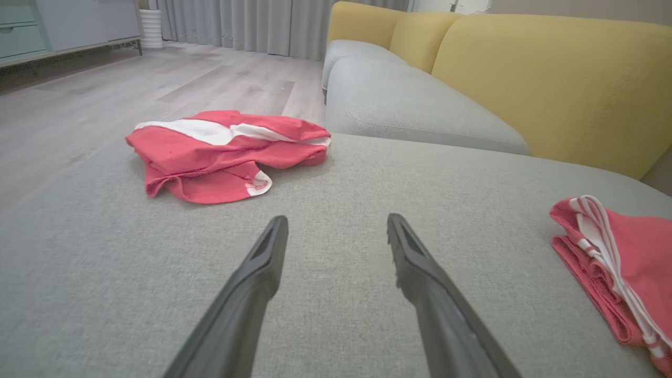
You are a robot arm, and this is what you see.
The nearer to the camera, of the floor at (105, 89) and point (92, 52), is the floor at (105, 89).
The nearer to the camera, of point (363, 214) and point (118, 145), is point (363, 214).
The nearer to the camera, of point (486, 225) and point (158, 262), is point (158, 262).
The nearer to the camera, of point (585, 294) and point (507, 56), is point (585, 294).
The segment joining point (486, 225) and the floor at (105, 89) has a length of 2160 mm.
A string stretched from point (507, 56) to point (92, 52) would measure 3325 mm.
